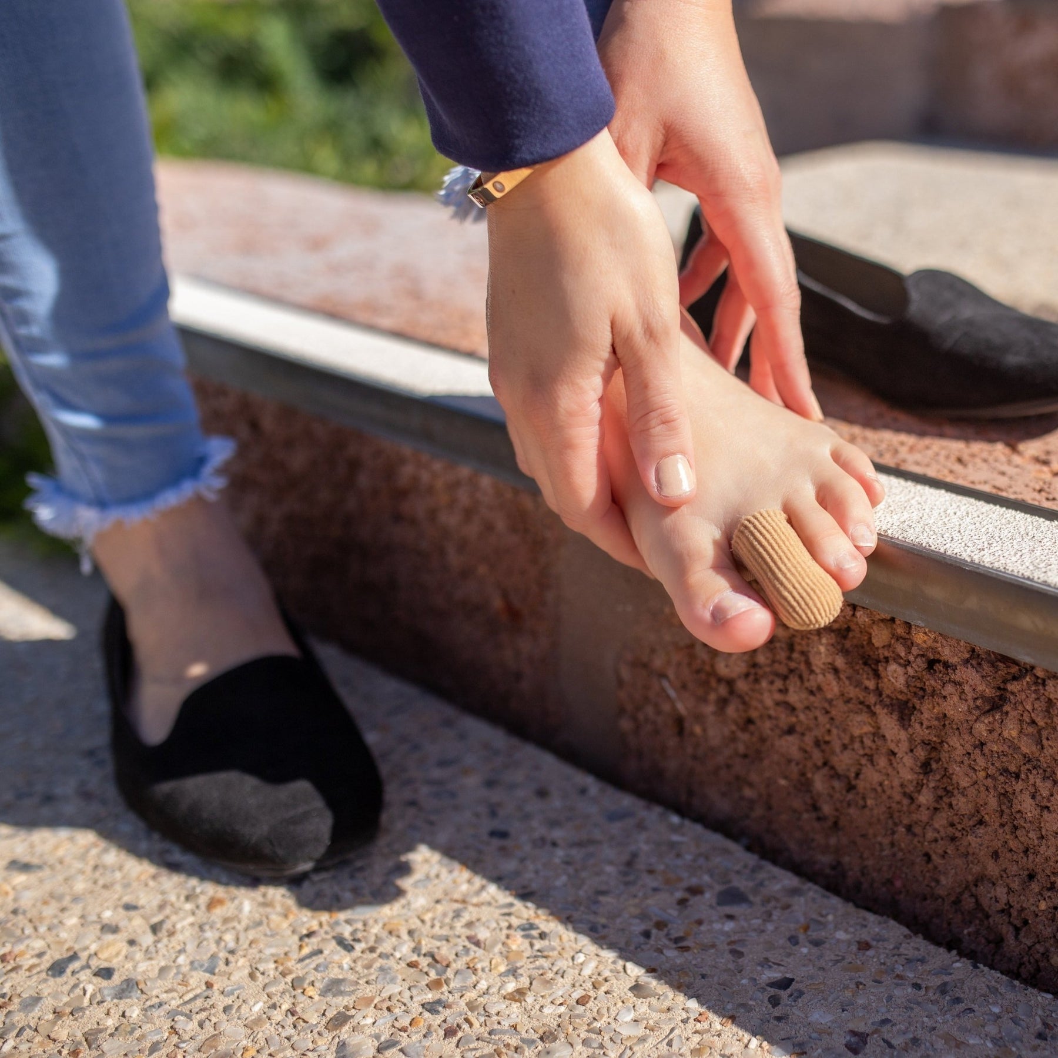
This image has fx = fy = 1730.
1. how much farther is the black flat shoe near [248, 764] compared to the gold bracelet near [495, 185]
Roughly 13.2 cm.
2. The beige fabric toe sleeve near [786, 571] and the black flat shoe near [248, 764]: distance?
About 23.4 cm.
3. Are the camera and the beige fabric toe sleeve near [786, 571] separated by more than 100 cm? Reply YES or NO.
NO
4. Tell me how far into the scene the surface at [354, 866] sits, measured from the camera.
I'd estimate 66.9 cm.
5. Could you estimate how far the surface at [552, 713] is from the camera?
About 74.3 cm from the camera.
